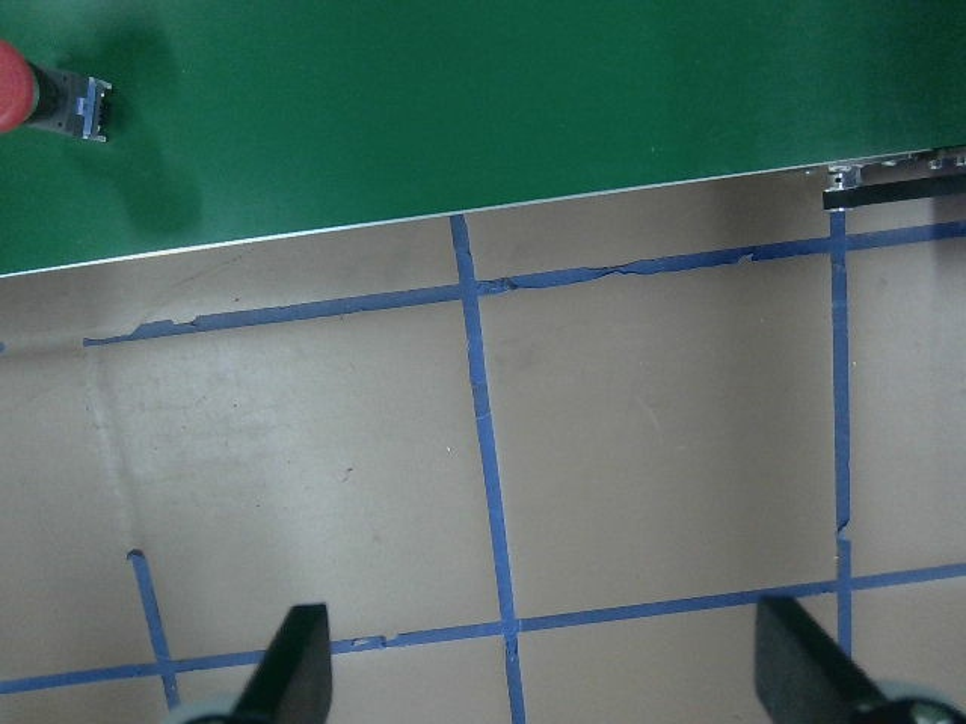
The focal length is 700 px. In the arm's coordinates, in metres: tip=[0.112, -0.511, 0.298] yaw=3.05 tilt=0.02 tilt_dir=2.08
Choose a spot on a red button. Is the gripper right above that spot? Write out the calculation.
Red button: at (15, 71)
Where the gripper would land: (498, 389)
Error right in the picture: about -0.203 m
Error up in the picture: about 0.167 m
Picture right, in the arm's axes = (cos(yaw), sin(yaw)) = (cos(3.05), sin(3.05)) = (-0.996, 0.091)
Picture up, in the arm's axes = (-sin(yaw), cos(yaw)) = (-0.091, -0.996)
Move = error right * picture right + error up * picture up = -0.203 * (-0.996, 0.091) + 0.167 * (-0.091, -0.996) = (0.187, -0.185) m
New position = tip + move = (0.112, -0.511) + (0.187, -0.185) = (0.299, -0.696) m
Length of the move = sqrt(0.187^2 + (-0.185)^2) = 0.263 m
Lined up (within 0.02 m)? 0.263 >= 0.02, so no
